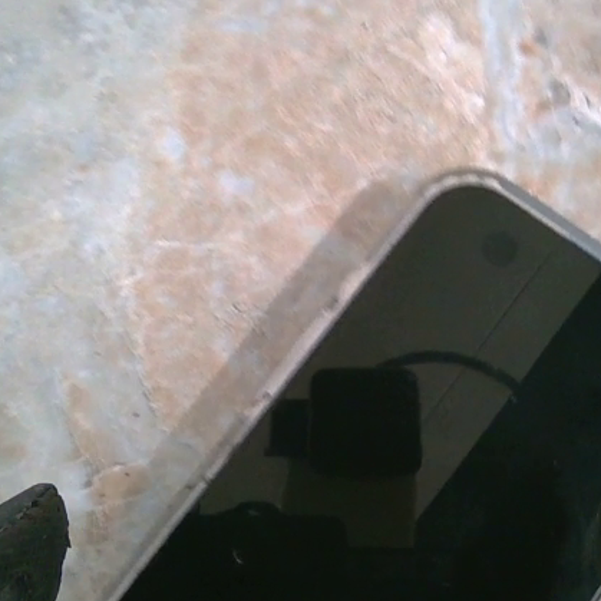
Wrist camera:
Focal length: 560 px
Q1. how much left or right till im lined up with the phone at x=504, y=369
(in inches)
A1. Right by 1.3 inches

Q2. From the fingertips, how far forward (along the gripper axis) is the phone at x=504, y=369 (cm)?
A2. About 2.3 centimeters

